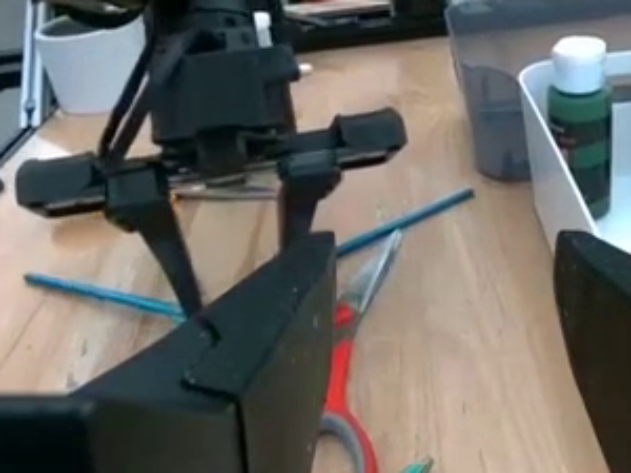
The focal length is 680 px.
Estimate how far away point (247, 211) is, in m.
0.44
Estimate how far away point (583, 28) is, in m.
0.52
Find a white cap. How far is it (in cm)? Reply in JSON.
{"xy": [577, 51], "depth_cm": 34.9}
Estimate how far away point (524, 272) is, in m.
0.35
